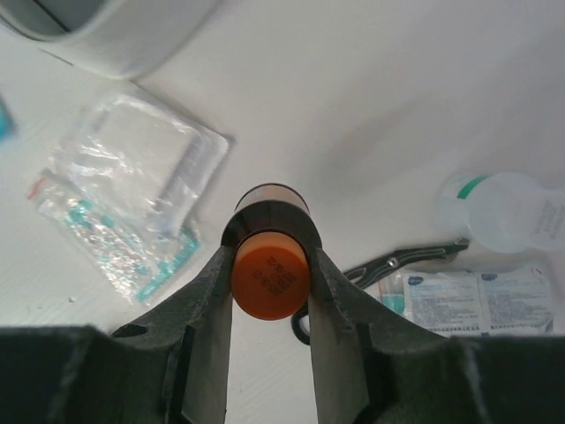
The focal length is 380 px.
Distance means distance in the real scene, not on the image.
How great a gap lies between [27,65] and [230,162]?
0.173 meters

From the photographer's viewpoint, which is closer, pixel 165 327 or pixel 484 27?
pixel 165 327

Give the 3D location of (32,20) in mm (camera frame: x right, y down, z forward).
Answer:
(-153, -117, 227)

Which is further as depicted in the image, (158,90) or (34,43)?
(158,90)

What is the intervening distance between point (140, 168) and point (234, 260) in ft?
0.549

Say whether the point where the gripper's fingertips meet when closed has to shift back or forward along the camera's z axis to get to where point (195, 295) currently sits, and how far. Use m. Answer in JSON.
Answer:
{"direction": "back", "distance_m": 0.054}

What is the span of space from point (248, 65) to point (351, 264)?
16.5 cm

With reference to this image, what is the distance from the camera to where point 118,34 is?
0.683 ft

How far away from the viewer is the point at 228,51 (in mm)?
276

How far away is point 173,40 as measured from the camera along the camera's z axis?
0.261 metres

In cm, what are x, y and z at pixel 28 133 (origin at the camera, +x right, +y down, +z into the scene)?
(-19.7, -6.1, 28.9)

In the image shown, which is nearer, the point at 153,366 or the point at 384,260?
the point at 153,366

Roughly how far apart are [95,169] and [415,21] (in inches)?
9.94

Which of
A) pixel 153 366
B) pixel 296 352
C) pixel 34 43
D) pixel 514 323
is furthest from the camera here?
pixel 296 352

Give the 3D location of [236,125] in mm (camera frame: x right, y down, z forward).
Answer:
(-34, -64, 281)

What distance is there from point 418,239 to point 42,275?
11.62 inches

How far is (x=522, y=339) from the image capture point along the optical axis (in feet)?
0.113

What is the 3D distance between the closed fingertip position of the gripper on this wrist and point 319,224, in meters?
0.139

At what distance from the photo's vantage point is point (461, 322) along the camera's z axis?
261mm

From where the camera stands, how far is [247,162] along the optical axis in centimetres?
28.3

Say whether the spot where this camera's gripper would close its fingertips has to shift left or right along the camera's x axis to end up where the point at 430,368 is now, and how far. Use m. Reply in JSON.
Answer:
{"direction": "right", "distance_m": 0.021}

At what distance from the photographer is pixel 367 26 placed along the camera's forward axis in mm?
270

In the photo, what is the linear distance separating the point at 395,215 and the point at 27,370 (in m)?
0.271

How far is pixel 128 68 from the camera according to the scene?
0.253 meters

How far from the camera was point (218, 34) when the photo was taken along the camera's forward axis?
275 mm

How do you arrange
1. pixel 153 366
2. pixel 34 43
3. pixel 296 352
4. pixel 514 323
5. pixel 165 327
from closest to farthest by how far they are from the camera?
pixel 153 366 < pixel 165 327 < pixel 34 43 < pixel 514 323 < pixel 296 352

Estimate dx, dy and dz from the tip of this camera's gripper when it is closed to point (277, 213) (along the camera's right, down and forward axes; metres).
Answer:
(0.002, -0.017, 0.007)
